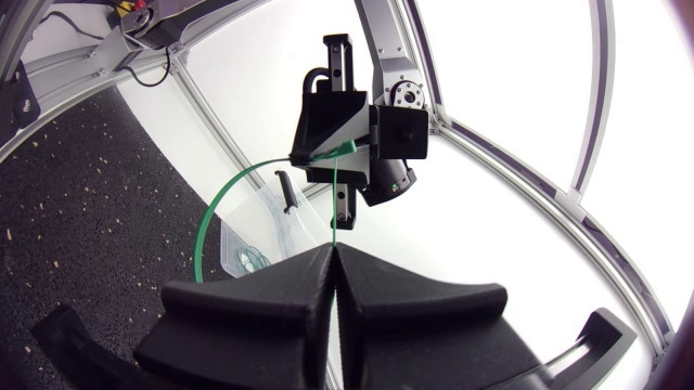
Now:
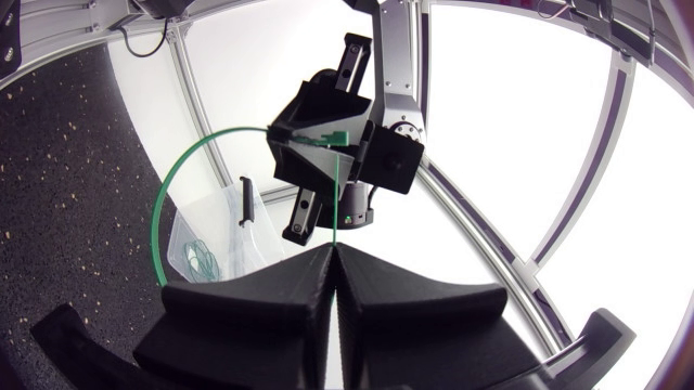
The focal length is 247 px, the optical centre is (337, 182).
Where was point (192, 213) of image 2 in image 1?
[236, 221]
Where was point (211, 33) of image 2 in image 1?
[209, 54]
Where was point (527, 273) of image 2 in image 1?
[571, 203]
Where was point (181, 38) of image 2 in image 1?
[183, 67]
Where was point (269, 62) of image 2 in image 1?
[272, 65]
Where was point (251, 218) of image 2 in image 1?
[294, 204]
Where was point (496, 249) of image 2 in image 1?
[536, 187]
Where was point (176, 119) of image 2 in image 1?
[199, 140]
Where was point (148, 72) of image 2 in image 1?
[161, 103]
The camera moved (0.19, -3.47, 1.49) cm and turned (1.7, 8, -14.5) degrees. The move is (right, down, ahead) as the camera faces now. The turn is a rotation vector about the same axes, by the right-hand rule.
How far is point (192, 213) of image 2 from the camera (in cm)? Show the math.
In image 1: (236, 221)
Lens distortion: too large to triangulate
Depth: about 43.3 cm
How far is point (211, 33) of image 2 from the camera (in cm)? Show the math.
In image 1: (209, 54)
Lens distortion: too large to triangulate
Depth: about 55.5 cm
